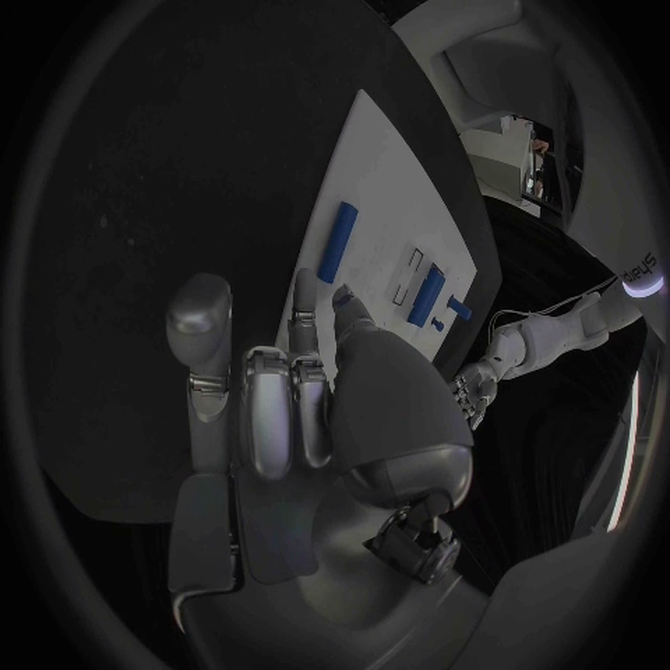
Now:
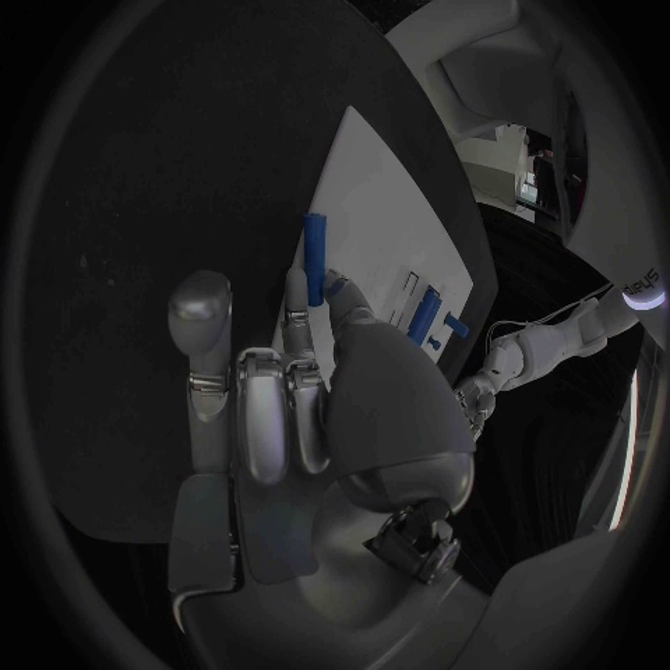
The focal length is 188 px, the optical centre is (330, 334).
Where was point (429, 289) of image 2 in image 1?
[433, 267]
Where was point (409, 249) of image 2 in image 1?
[415, 228]
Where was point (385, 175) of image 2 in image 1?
[393, 156]
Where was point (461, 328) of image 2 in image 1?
[464, 311]
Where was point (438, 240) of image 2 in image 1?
[443, 223]
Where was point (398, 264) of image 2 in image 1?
[404, 242]
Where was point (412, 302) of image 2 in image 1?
[417, 278]
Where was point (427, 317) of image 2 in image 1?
[432, 294]
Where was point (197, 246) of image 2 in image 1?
[218, 210]
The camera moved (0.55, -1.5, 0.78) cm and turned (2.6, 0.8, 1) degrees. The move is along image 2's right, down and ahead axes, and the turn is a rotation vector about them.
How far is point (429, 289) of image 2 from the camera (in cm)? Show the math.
Same point in image 1: (433, 267)
Lens distortion: too large to triangulate
Estimated depth ≈ 19.9 cm
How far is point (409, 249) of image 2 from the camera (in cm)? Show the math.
Same point in image 1: (415, 228)
Lens distortion: too large to triangulate
Estimated depth ≈ 18.0 cm
